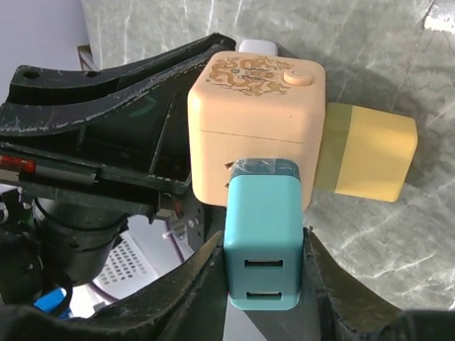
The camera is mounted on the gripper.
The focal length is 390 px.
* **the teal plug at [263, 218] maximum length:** 6cm.
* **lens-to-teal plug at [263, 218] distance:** 13cm.
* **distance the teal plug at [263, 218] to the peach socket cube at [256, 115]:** 4cm.
